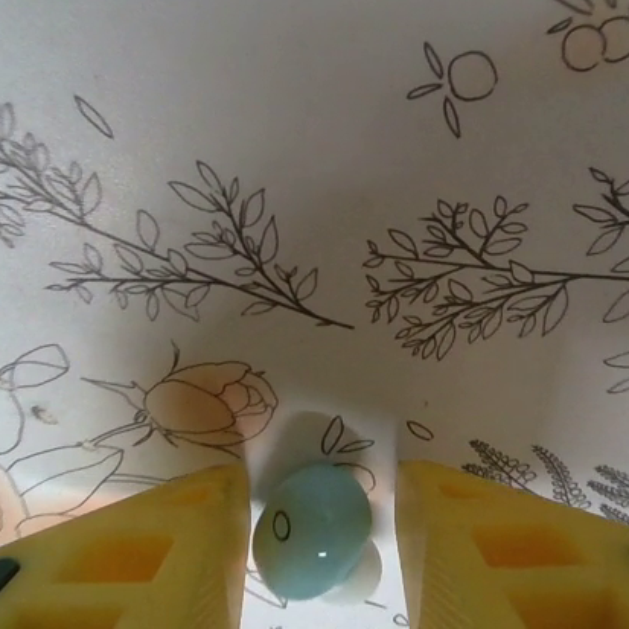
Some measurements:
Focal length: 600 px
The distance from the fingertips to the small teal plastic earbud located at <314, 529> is 7 mm.
